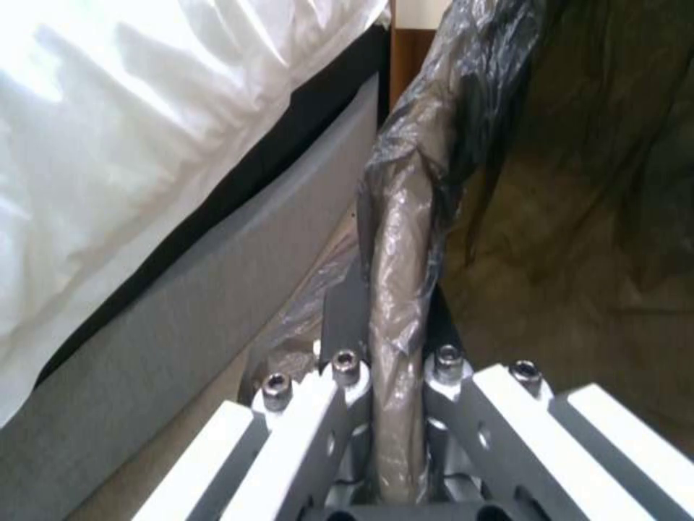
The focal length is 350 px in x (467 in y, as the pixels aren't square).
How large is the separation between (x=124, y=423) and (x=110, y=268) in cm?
22.0

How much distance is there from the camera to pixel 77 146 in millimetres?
326

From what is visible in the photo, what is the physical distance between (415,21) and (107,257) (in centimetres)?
108.5

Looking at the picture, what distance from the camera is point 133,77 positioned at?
0.36 meters

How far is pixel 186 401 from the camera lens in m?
0.60

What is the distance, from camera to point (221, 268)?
23.60 inches

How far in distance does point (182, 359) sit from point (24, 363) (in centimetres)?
25.6

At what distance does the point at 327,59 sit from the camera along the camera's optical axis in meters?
0.78

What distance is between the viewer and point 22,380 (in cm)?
32.3

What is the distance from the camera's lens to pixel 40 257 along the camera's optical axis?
1.046 feet

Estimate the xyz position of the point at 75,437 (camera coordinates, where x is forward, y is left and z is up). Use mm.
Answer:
(463, 360, -173)

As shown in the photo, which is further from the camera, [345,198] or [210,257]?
[345,198]

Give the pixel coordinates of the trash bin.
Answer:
[413, 239]

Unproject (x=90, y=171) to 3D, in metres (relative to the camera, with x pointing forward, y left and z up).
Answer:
(0.342, 0.252, 0.068)

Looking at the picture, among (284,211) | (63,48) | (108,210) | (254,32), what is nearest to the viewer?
(63,48)

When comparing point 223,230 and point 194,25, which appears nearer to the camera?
point 194,25

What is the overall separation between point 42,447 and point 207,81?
401 millimetres

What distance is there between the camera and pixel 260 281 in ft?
2.29
